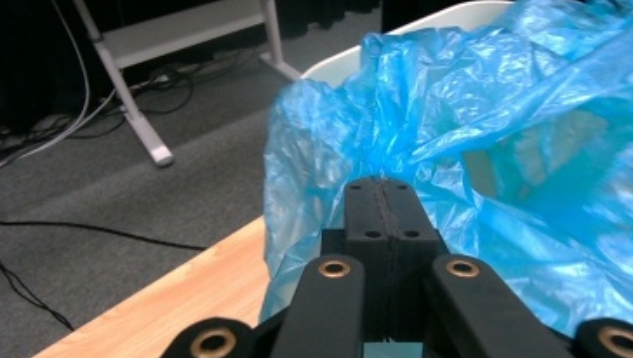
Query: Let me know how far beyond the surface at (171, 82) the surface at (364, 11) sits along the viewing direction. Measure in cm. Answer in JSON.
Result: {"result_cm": 50}
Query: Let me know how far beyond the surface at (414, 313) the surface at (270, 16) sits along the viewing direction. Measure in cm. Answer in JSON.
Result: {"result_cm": 173}
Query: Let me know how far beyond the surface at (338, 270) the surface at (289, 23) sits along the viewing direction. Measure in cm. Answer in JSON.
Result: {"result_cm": 210}
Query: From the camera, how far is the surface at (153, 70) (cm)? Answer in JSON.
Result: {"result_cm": 195}
